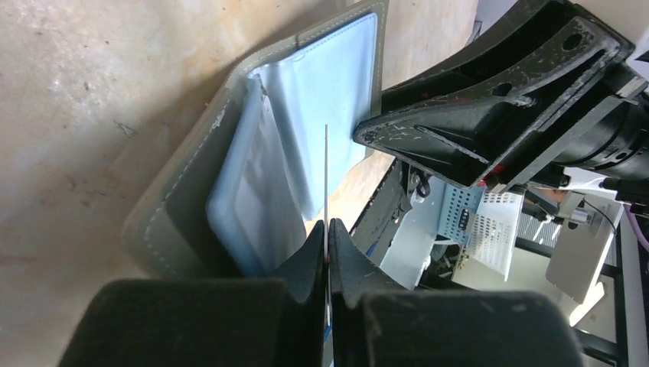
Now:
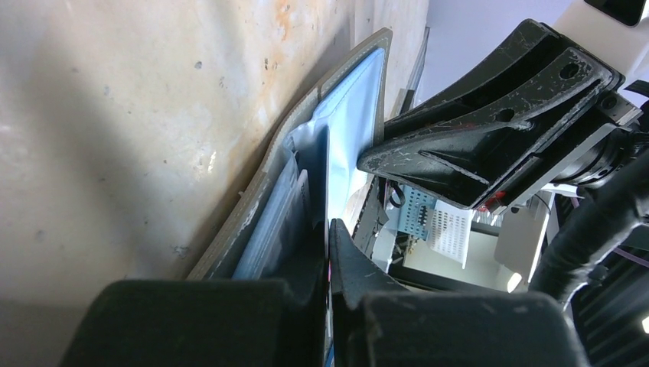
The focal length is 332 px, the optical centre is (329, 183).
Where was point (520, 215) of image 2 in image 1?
[578, 232]
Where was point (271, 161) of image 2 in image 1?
[233, 84]
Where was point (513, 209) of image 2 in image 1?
[571, 225]
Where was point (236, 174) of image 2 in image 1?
[192, 84]
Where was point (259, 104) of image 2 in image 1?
[219, 27]
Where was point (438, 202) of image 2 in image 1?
[479, 205]
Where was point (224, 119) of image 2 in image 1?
[176, 27]
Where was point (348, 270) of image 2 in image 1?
on the gripper
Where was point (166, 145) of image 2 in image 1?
[108, 28]
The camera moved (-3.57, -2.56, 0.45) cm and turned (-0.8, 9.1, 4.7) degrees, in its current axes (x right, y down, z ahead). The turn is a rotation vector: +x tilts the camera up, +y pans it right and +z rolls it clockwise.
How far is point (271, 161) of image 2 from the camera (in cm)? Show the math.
Same point in image 1: (233, 84)
Lens distortion: small
Corrected for the turn = (233, 84) rotated by (0.8, -9.1, -4.7) degrees = (163, 83)
Shift in x = 163 - 271 = -108 px
Pixels from centre = 163 - 329 = -166 px
Depth = (focal length * move right - pixels from centre * move ahead) / shift = (332 * (-3.57) - (-166) * 0.45) / (-108) = (-1185.24 - (-74.7)) / (-108) = -1110.54 / (-108) = 10.3 cm
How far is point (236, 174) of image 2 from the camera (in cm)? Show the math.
Same point in image 1: (192, 84)
Lens distortion: small
Corrected for the turn = (192, 84) rotated by (0.8, -9.1, -4.7) degrees = (116, 85)
Shift in x = 116 - 236 = -120 px
Pixels from centre = 116 - 329 = -213 px
Depth = (focal length * move right - pixels from centre * move ahead) / shift = (332 * (-3.57) - (-213) * 0.45) / (-120) = (-1185.24 - (-95.85)) / (-120) = -1089.39 / (-120) = 9.1 cm
